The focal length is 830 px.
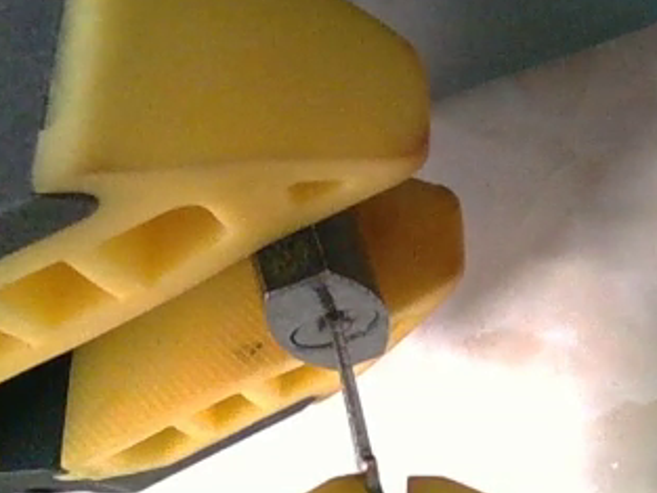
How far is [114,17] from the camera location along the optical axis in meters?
0.07

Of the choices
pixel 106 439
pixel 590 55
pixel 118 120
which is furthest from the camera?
pixel 590 55

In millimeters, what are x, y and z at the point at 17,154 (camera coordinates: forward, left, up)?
(68, 25, 7)

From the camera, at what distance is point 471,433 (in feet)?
0.46

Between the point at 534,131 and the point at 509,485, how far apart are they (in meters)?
0.06

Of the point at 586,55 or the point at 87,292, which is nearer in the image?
the point at 87,292

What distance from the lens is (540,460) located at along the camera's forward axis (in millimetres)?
121

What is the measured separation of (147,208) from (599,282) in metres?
0.07

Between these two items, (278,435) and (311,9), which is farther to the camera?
(278,435)

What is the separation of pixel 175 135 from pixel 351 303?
33 mm

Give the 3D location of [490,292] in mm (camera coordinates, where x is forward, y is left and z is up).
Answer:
(143, -28, -8)

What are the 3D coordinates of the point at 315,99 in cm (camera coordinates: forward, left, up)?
(7.9, 0.1, 1.4)

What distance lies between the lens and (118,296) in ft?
0.27

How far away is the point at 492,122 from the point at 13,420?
0.10 m

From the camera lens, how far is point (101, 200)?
6.9 cm

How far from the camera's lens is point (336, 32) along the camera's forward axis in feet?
0.27

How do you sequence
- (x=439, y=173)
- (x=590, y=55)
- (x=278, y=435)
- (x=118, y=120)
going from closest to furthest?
(x=118, y=120), (x=590, y=55), (x=439, y=173), (x=278, y=435)

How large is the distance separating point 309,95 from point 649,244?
0.06 meters

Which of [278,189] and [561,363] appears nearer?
[278,189]

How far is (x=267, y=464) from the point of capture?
0.747 ft

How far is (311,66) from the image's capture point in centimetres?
8.0

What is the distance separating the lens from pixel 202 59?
2.90 inches

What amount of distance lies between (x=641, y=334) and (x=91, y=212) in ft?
0.24
